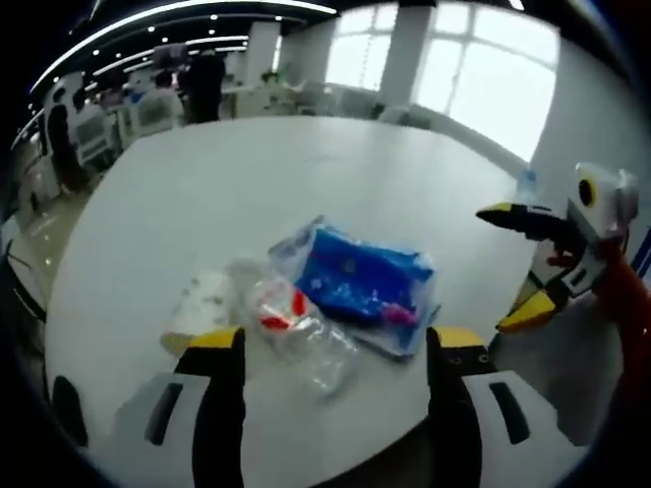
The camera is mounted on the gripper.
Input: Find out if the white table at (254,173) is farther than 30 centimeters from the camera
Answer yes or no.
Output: yes
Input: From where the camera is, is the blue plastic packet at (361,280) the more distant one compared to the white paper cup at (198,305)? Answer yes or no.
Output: yes
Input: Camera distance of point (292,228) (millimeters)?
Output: ~335 millimeters
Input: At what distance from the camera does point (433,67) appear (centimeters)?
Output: ~187.8 centimeters
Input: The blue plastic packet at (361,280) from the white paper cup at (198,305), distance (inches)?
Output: ~6.4 inches
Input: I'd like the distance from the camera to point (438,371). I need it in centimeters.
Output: ~6.4 centimeters
